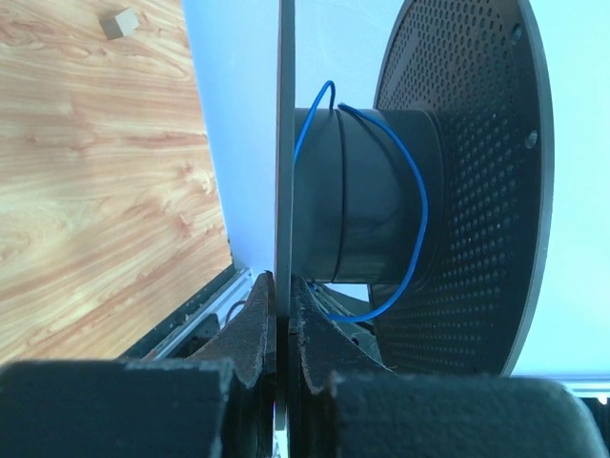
what is distance between the surface at 557,45 and the surface at 91,330
In m, please. Round it. Digits only. 0.81
I'd like to know the distance between the surface at 160,40 and the surface at 145,318. In m, please. Round it. Digits only. 0.44
camera-to-surface at 160,40 minus camera-to-surface at 41,187 in m? Round it. Digits only. 0.25
